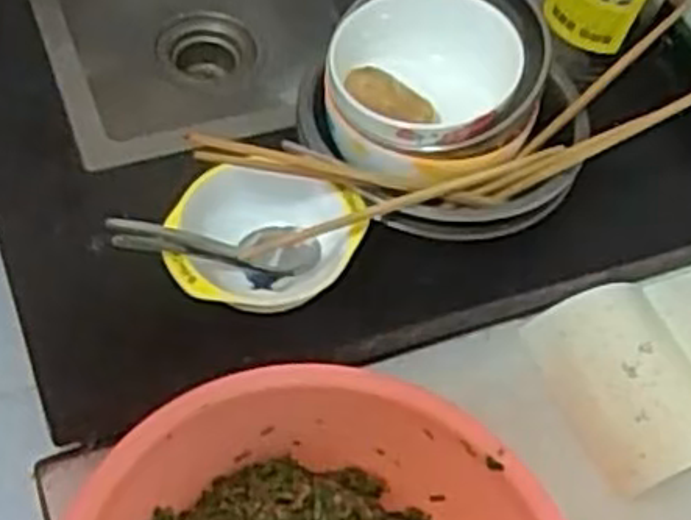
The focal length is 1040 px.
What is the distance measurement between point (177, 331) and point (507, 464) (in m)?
0.24

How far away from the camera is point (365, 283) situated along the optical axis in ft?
2.41

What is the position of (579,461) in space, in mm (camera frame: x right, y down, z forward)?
(161, 140, 738)

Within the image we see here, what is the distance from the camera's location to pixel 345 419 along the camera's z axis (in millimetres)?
670

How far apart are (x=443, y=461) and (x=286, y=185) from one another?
8.37 inches

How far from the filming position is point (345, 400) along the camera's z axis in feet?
2.18

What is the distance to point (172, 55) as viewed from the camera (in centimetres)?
115.2

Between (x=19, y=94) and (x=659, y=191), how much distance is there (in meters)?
0.51

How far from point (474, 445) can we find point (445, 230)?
0.15 meters

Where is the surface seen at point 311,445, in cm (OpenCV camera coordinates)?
(-2.3, 12.1, 67.7)

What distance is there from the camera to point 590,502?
0.73 metres

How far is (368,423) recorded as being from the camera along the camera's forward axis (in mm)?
670

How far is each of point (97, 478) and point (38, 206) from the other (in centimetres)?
24.6

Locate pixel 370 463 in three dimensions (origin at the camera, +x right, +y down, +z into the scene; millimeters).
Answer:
(15, 131, 679)

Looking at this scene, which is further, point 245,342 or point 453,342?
point 453,342

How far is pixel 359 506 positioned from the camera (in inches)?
25.56

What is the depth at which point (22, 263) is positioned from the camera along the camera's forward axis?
72.2 centimetres

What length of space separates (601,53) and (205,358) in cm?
40.6

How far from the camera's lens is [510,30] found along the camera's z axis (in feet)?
2.39
